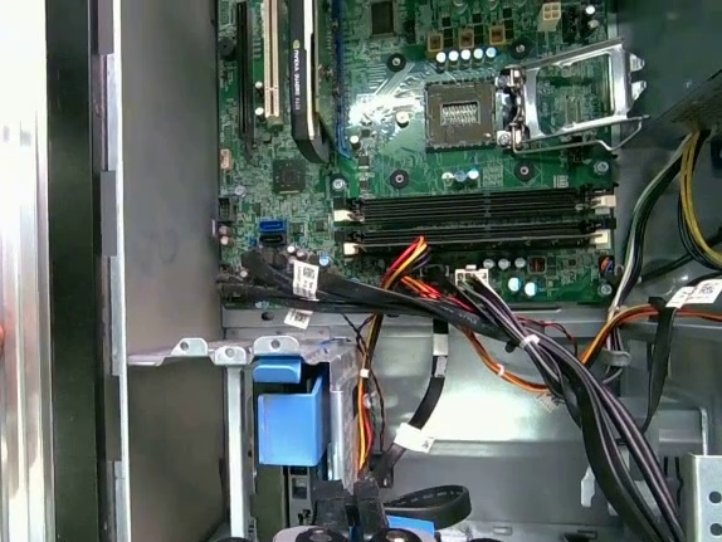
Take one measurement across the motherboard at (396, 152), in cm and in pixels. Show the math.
Real span: about 23.9 cm
Edges: (220, 152), (609, 152)
Apparent span = 609 - 220 = 389 px
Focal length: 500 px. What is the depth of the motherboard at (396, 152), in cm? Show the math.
Distance = focal length * real span / apparent span = 500 * 23.9 / 389 = 30.7 cm
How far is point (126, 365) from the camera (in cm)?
18.6
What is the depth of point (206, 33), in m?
0.328
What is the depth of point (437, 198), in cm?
30.1
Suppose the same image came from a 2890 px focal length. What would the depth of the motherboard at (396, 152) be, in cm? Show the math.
Distance = focal length * real span / apparent span = 2890 * 23.9 / 389 = 177.6 cm
